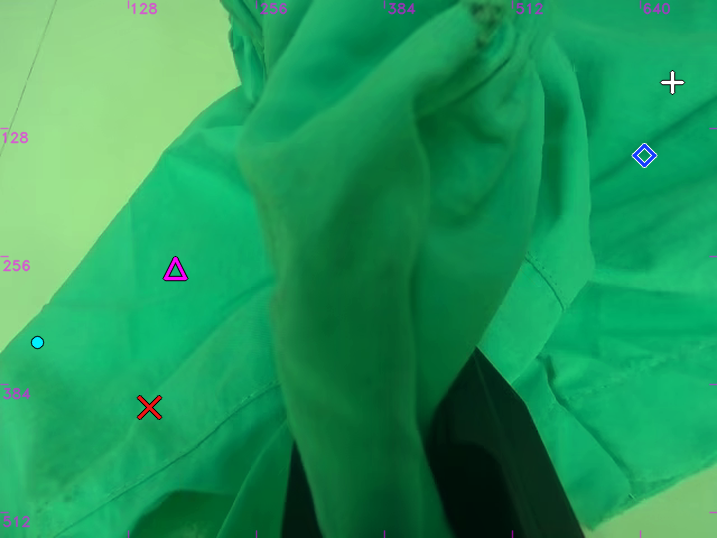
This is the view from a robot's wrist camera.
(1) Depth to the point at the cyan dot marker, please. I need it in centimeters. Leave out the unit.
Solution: 14.9
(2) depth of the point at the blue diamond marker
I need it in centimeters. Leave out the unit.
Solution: 10.6
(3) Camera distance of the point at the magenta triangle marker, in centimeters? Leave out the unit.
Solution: 14.7
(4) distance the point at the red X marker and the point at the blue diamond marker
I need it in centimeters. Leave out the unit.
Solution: 14.2
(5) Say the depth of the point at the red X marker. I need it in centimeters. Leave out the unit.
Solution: 11.9
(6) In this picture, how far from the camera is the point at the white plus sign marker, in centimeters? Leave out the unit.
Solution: 10.6
